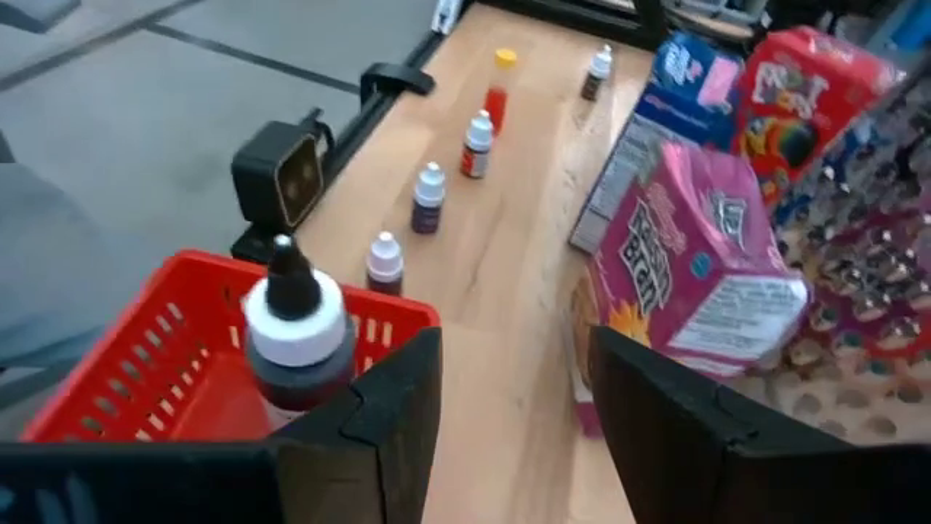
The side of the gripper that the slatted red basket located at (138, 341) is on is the left.
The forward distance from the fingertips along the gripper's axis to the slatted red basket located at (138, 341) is two inches.
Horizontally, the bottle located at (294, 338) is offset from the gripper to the left.
